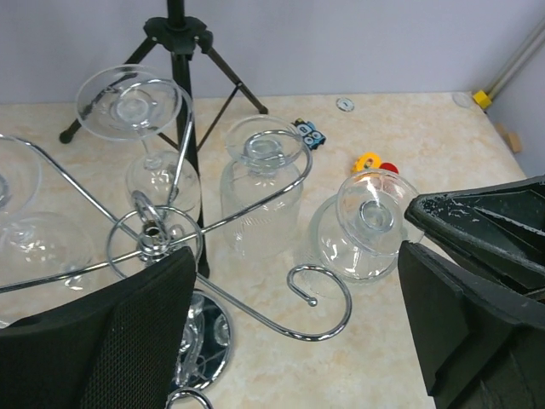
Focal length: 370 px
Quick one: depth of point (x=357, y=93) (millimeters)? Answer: 830 millimeters
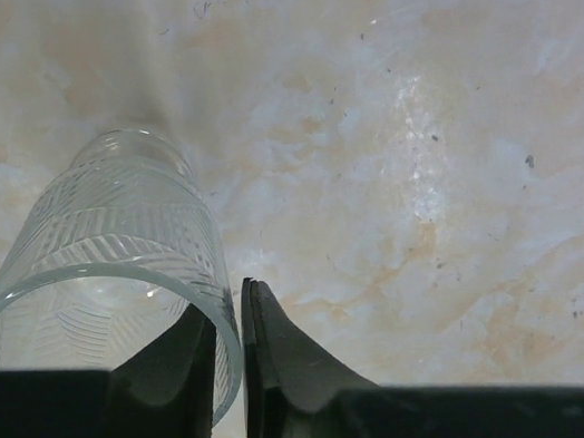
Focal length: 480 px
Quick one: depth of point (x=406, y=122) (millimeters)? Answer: 217 millimeters
